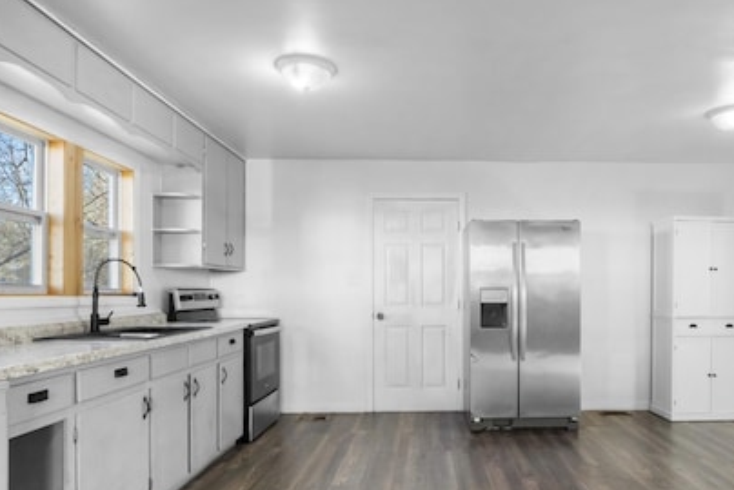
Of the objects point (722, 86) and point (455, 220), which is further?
point (455, 220)

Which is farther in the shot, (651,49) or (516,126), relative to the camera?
(516,126)

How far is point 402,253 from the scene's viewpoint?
5.30 meters

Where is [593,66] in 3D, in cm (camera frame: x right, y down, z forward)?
(132, -103, 307)

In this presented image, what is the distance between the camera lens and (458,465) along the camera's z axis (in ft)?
11.5

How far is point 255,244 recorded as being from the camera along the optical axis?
17.8 feet

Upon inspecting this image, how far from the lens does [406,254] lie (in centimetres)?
530

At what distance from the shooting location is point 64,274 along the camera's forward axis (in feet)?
11.5

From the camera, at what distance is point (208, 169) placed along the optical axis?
4.61 metres

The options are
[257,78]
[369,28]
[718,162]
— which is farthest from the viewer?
[718,162]

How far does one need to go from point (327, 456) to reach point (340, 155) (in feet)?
9.04

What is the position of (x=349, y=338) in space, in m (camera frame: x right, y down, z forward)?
(-0.14, 0.92, 5.26)

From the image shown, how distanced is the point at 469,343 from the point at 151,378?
8.53 ft

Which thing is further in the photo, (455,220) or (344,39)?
(455,220)

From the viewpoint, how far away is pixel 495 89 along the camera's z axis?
11.4ft

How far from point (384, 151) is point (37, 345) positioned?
321 centimetres

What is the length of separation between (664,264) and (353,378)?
125 inches

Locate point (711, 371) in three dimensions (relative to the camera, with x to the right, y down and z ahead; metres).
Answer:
(3.14, 1.14, 4.47)

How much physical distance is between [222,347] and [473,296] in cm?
204

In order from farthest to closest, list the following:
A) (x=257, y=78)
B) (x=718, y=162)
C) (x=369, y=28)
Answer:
(x=718, y=162), (x=257, y=78), (x=369, y=28)

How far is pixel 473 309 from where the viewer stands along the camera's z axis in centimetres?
454

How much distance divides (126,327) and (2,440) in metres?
2.08

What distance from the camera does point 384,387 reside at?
5.19 meters
